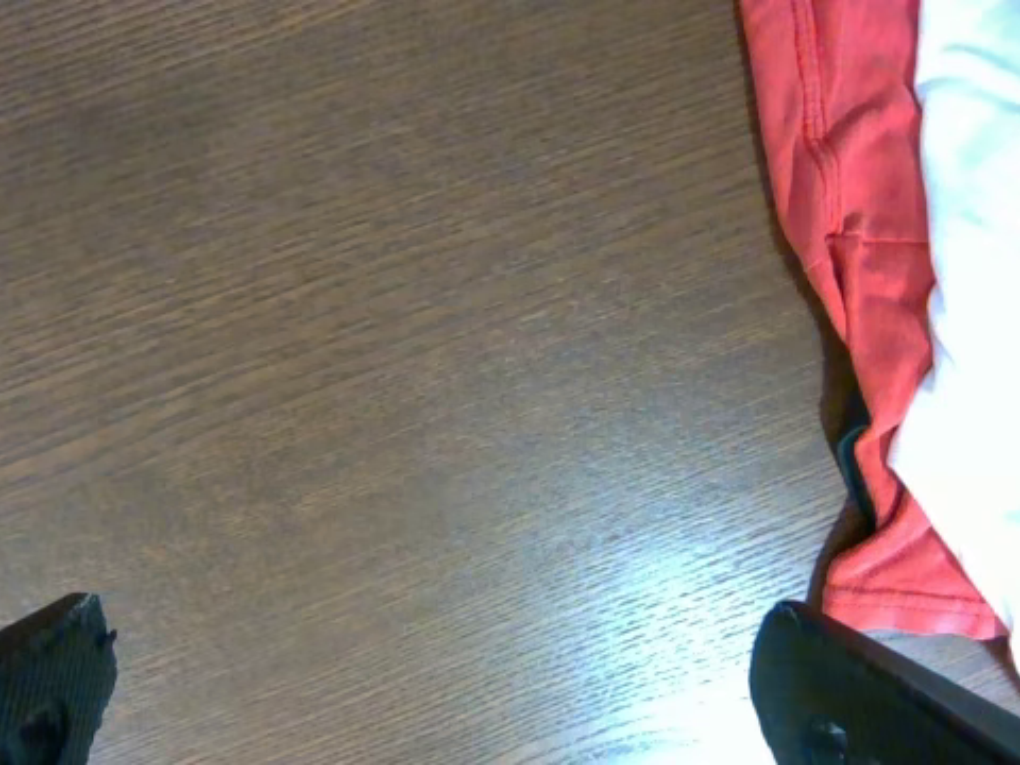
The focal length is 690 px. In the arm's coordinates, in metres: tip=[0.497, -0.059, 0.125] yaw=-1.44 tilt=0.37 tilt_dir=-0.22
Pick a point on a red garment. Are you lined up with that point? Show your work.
Red garment: at (831, 45)
Where the gripper would land: (378, 455)
Gap right in the image ≈ 0.147 m
Gap up in the image ≈ 0.135 m
Image right, in the arm's axes = (cos(yaw), sin(yaw)) = (cos(-1.44), sin(-1.44)) = (0.130, -0.991)
Image up, in the arm's axes = (-sin(yaw), cos(yaw)) = (0.991, 0.130)
Move = gap right · image right + gap up · image up = 0.147 · (0.130, -0.991) + 0.135 · (0.991, 0.130) = (0.153, -0.128) m
Goal = tip + move = (0.497, -0.059) + (0.153, -0.128) = (0.650, -0.187) m
Length of the move = √(0.153² + (-0.128)²) = 0.199 m
Lined up (within 0.02 m)? 0.199 ≥ 0.02, so no
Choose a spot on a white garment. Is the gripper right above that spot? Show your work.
White garment: at (1006, 438)
Where the gripper would land: (378, 455)
Gap right in the image ≈ 0.211 m
Gap up in the image ≈ 0.006 m
Image right, in the arm's axes = (cos(yaw), sin(yaw)) = (cos(-1.44), sin(-1.44)) = (0.130, -0.991)
Image up, in the arm's axes = (-sin(yaw), cos(yaw)) = (0.991, 0.130)
Move = gap right · image right + gap up · image up = 0.211 · (0.130, -0.991) + 0.006 · (0.991, 0.130) = (0.033, -0.208) m
Goal = tip + move = (0.497, -0.059) + (0.033, -0.208) = (0.530, -0.267) m
Length of the move = √(0.033² + (-0.208)²) = 0.211 m
Lined up (within 0.02 m)? 0.211 ≥ 0.02, so no
